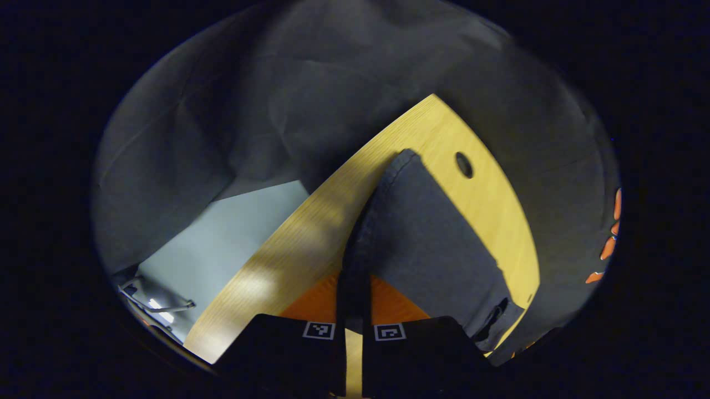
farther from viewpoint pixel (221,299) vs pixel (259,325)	pixel (221,299)
